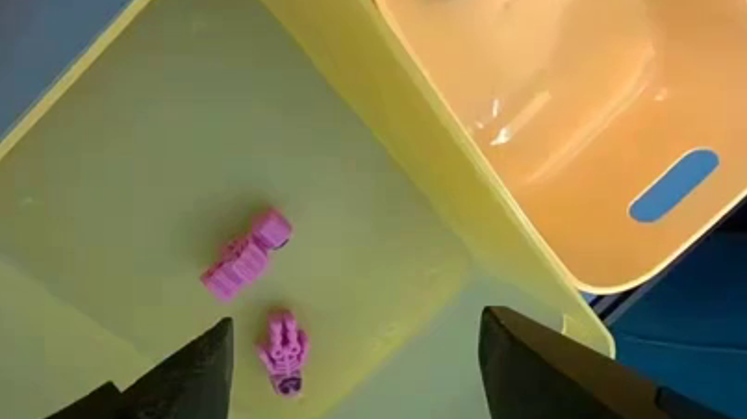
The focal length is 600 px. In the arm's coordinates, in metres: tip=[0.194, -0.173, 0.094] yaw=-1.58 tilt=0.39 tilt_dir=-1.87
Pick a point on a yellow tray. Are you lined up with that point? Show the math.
Yellow tray: at (247, 102)
Spot straight below the gripper: (207, 162)
Error right in the picture ≈ 0.014 m
Error up in the picture ≈ 0.018 m
Picture right, in the arm's axes = (cos(yaw), sin(yaw)) = (cos(-1.58), sin(-1.58)) = (-0.009, -1.000)
Picture up, in the arm's axes = (-sin(yaw), cos(yaw)) = (1.000, -0.009)
Move = error right × picture right + error up × picture up = 0.014 × (-0.009, -1.000) + 0.018 × (1.000, -0.009) = (0.018, -0.014) m
New position = tip + move = (0.194, -0.173) + (0.018, -0.014) = (0.212, -0.187) m
Distance to move = √(0.018² + (-0.014)²) = 0.023 m
Lined up (within 0.02 m)? 0.023 ≥ 0.02, so no
